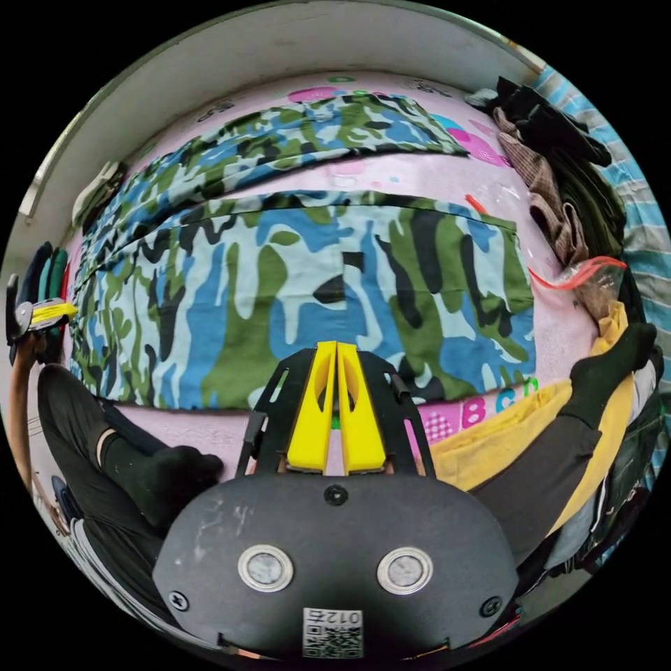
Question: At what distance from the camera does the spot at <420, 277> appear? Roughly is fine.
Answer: 0.23 meters.

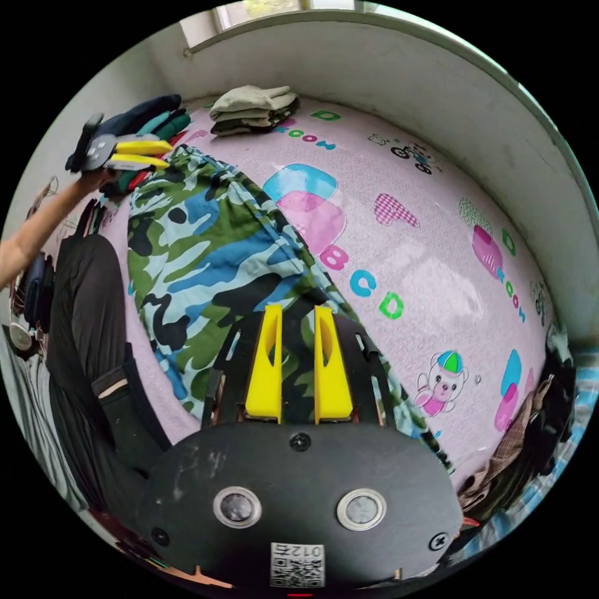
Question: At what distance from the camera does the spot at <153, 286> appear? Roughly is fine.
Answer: 0.23 meters.

